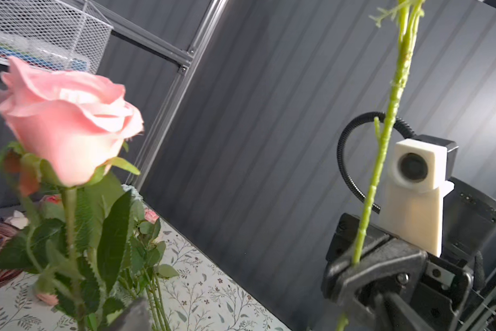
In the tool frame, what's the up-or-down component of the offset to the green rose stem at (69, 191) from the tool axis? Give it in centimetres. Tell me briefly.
0.2 cm up in the wrist view.

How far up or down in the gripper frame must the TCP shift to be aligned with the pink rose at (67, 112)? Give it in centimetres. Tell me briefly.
Approximately 4.8 cm up.

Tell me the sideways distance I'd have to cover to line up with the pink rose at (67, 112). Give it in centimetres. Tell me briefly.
9.0 cm left, approximately.

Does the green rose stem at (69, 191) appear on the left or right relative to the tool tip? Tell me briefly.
Going by the photo, left.

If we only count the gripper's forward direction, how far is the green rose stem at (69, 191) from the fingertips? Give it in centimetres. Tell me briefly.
Around 6.9 cm to go.

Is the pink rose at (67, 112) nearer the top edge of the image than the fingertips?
Yes.

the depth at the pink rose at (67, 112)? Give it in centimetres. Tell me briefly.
About 12.6 cm from the camera.

